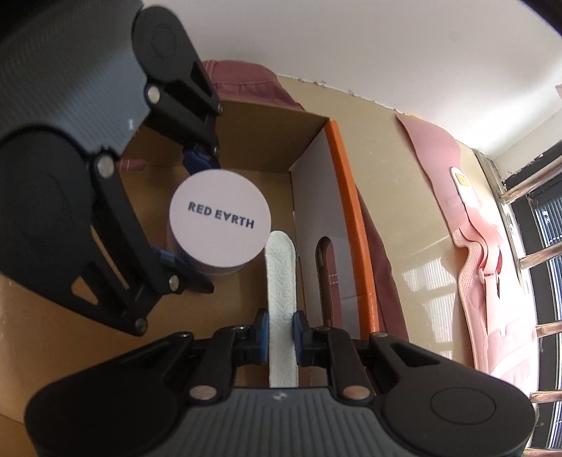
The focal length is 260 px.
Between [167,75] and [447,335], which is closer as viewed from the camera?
[167,75]

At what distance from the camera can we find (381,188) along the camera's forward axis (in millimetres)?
267

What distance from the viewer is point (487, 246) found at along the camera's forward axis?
0.27 m

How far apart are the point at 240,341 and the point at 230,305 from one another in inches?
3.02

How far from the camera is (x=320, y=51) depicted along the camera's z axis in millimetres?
251

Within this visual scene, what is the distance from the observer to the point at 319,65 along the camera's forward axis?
272 mm

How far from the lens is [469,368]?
0.06 metres

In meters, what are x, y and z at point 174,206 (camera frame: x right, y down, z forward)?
(-0.053, -0.024, 0.121)

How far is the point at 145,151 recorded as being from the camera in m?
0.17

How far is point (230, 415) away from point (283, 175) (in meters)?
0.20

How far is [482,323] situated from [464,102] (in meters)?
0.35

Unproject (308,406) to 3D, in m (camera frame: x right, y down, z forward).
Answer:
(0.006, 0.034, 0.052)

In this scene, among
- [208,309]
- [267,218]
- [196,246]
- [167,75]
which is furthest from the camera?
[208,309]

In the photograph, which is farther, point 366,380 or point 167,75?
point 167,75

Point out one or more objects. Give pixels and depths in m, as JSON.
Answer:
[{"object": "thin white embossed strip", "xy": [280, 281], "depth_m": 0.149}]

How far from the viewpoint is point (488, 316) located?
0.827ft

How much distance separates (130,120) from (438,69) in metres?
0.40

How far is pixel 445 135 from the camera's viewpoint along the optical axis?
0.35m
